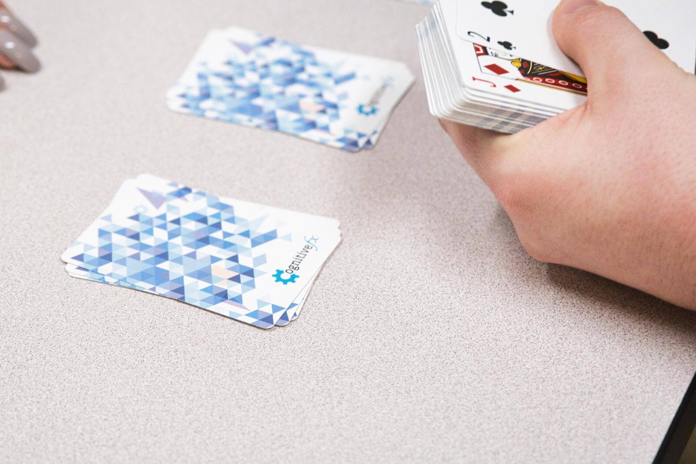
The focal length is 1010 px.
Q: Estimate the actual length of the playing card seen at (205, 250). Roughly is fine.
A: about 4in
